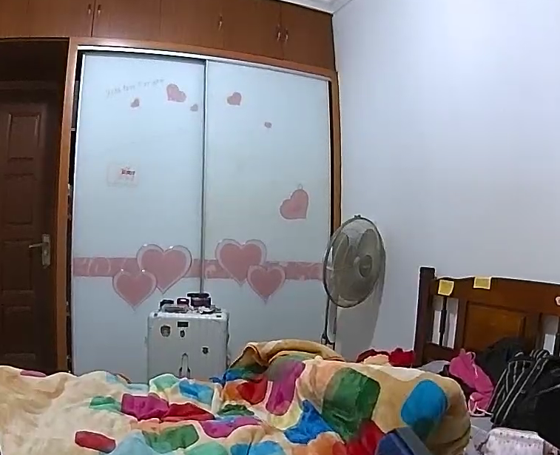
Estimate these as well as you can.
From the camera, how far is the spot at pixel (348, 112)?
263.8 cm

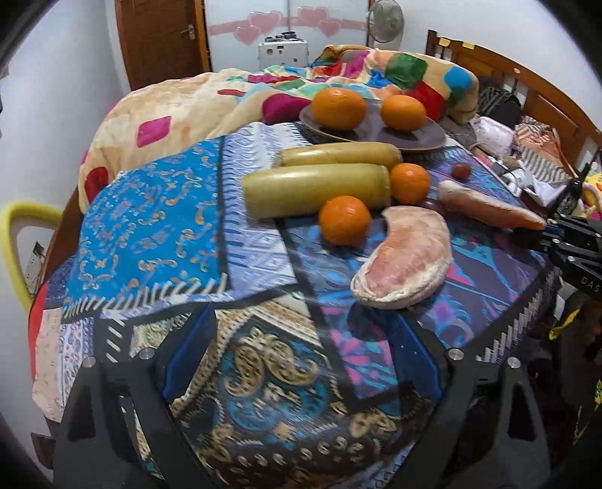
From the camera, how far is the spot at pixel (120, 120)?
42.7 cm

